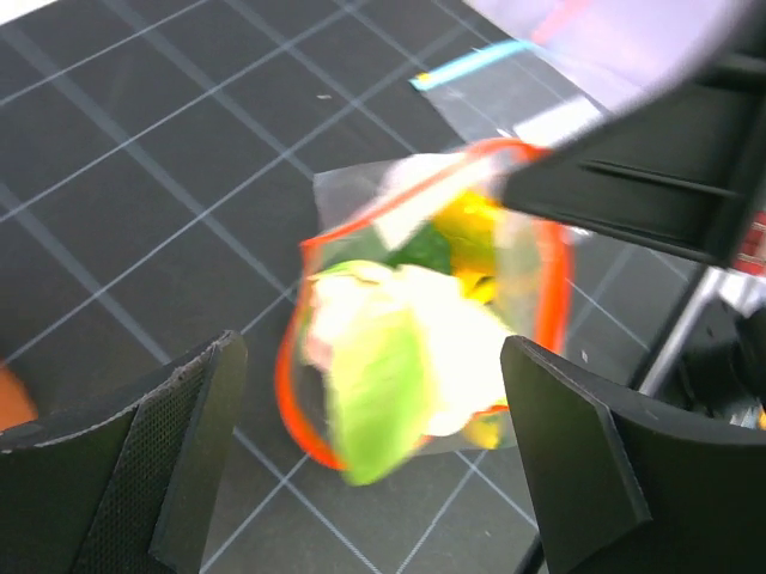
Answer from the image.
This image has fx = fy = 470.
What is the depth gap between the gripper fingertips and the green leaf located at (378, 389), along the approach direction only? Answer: ~0.019 m
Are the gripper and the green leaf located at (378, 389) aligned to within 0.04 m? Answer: Nope
